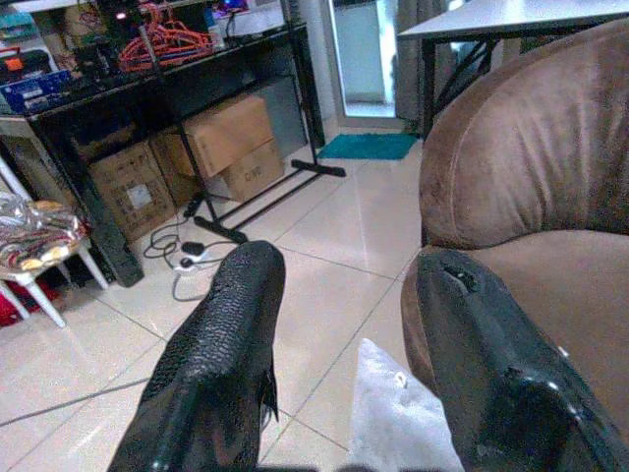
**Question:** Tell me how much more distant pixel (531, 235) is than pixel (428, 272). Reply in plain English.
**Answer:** Close to 0.724 meters.

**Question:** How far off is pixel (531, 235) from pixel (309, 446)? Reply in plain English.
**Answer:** Best guess: 0.679 meters.

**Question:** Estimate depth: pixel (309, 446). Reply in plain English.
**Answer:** About 0.923 meters from the camera.

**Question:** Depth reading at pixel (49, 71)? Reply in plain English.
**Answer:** 1.595 meters or so.

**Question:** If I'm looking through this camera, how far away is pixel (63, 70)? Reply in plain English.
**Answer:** That's 1.585 meters.

